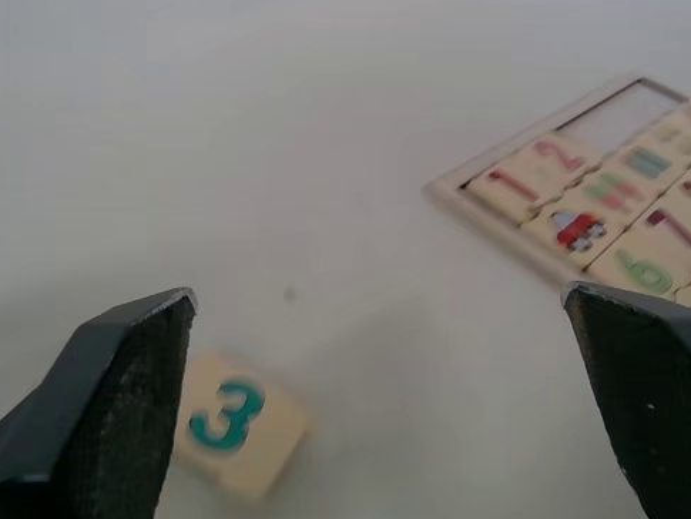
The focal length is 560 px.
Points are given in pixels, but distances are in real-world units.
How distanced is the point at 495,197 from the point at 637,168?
0.267 ft

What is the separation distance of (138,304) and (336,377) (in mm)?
75

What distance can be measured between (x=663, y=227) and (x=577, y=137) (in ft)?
0.21

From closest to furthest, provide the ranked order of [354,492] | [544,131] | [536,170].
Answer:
[354,492] → [536,170] → [544,131]

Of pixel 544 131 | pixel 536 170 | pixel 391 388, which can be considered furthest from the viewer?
pixel 544 131

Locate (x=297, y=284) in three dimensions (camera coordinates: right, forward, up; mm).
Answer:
(-15, 173, -8)

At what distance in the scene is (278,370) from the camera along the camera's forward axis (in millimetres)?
151

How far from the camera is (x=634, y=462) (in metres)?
0.08

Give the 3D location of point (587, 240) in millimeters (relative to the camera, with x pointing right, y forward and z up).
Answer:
(88, 206, 7)

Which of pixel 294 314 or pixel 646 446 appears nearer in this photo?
pixel 646 446

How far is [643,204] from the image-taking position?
0.749ft

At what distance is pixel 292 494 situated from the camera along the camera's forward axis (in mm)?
129

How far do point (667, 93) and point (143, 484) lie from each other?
0.35m

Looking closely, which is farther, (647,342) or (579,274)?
(579,274)

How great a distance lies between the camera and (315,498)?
0.423ft

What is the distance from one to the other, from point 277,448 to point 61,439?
0.08 m

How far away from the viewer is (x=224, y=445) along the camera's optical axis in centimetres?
12.9

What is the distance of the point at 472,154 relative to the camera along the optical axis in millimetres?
240

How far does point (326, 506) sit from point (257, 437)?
0.02 meters

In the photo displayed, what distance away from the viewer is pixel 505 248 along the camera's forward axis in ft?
0.66

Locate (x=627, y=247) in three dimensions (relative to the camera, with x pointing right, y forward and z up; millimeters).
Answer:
(103, 207, 5)

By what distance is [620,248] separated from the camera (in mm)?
205
